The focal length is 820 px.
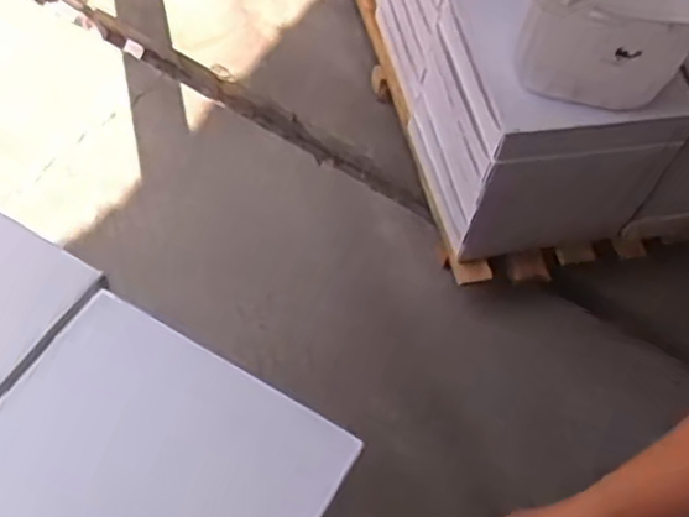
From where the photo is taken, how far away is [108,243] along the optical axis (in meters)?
1.565

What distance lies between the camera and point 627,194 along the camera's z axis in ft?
4.726

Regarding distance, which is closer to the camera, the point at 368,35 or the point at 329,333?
the point at 329,333

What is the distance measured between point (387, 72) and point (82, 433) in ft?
3.980

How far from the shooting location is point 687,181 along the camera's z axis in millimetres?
1465

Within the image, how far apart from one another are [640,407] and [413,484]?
420mm

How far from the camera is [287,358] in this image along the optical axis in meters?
1.491

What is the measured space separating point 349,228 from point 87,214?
52.3 centimetres

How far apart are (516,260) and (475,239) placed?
0.116 metres

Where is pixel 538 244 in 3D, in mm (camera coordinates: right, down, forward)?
(357, -26, 1526)

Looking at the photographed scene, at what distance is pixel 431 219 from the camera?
5.527 feet

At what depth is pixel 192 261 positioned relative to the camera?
1.562 metres

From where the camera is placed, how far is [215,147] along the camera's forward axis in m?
1.715

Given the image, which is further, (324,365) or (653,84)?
(324,365)

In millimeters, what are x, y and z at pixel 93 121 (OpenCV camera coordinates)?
(-540, -294, 1733)

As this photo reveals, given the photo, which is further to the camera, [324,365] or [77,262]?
[324,365]

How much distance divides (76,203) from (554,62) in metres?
0.964

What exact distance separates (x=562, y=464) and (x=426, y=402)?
0.249 meters

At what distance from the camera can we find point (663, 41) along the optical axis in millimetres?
1163

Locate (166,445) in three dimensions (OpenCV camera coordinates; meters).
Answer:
(-0.173, 0.182, 0.791)

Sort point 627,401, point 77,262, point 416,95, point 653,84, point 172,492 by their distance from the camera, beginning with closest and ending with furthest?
1. point 172,492
2. point 77,262
3. point 653,84
4. point 627,401
5. point 416,95

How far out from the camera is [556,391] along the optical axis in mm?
1472

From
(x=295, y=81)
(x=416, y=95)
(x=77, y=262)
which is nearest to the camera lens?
(x=77, y=262)
